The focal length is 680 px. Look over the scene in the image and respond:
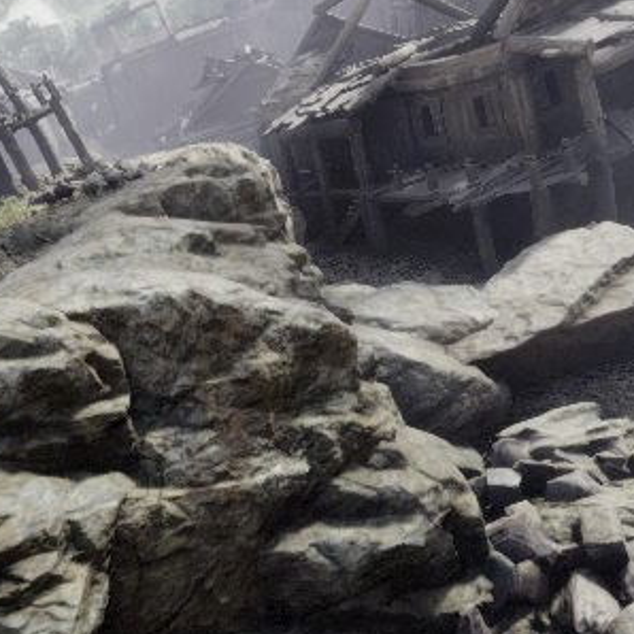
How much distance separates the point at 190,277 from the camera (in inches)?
346

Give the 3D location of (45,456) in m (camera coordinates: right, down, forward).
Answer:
(-3.00, 1.54, 7.07)

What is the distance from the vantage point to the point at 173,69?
62723 mm

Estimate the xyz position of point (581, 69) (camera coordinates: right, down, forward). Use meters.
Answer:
(6.50, -6.04, 19.05)

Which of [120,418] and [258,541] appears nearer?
[120,418]

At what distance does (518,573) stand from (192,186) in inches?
418

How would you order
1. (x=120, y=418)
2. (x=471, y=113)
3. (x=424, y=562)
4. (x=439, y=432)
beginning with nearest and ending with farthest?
1. (x=120, y=418)
2. (x=424, y=562)
3. (x=439, y=432)
4. (x=471, y=113)

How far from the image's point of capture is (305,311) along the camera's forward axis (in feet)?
29.8

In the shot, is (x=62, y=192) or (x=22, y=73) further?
(x=22, y=73)

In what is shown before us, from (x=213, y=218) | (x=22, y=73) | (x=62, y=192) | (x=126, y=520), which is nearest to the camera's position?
(x=126, y=520)

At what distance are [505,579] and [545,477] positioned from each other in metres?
2.55

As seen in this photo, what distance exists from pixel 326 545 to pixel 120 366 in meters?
3.41

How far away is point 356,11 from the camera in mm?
28580

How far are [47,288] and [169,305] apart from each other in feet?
6.42

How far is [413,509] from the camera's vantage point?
348 inches

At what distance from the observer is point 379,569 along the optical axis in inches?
333

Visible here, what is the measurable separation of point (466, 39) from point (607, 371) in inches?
585

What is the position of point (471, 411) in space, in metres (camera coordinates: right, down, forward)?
(2.89, 1.89, 13.31)

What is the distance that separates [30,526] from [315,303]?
635 cm

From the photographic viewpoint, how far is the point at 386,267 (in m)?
23.7

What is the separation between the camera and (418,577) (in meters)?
8.89

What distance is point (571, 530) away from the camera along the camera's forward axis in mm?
9817

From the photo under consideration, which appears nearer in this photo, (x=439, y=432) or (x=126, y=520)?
(x=126, y=520)
